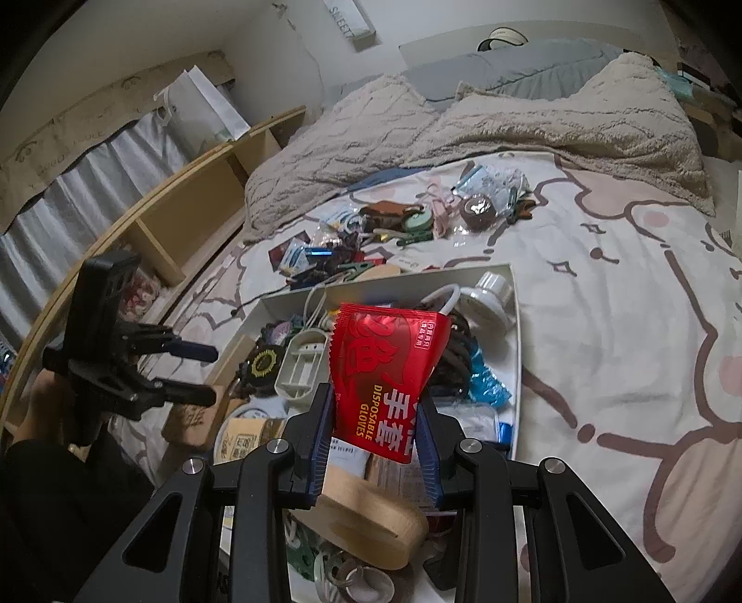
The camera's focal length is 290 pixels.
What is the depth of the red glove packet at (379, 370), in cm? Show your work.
Physical span ≈ 5.9 cm
Edges: (356, 445), (398, 309)
Apparent span = √((398 - 356)² + (445 - 309)²) = 142 px
Depth = focal length · physical span / apparent span = 290 · 5.9 / 142 = 12.0 cm
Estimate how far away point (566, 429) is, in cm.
15.0
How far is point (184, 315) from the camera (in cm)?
52.4
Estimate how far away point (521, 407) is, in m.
0.177
